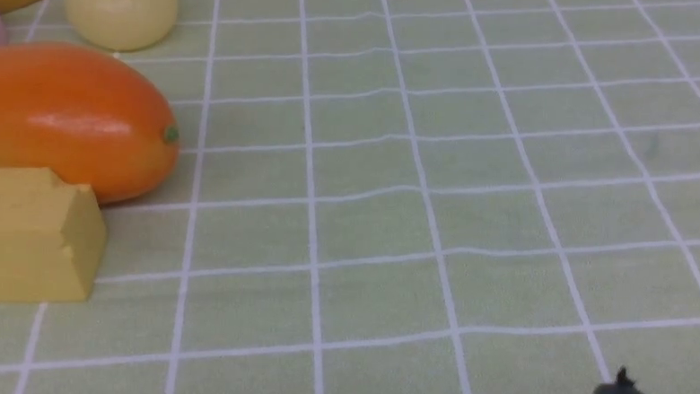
Please tell me the depth of the surface at <214, 118> as seen from the camera. Report lengths in inches. Answer in JSON. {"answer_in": 15.2}
Camera distance of the surface at <182, 72> (inches)? Answer in JSON. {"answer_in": 16.4}
Depth of the surface at <609, 59> minus depth of the surface at <361, 369> (inches)? Answer in JSON. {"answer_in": 5.9}
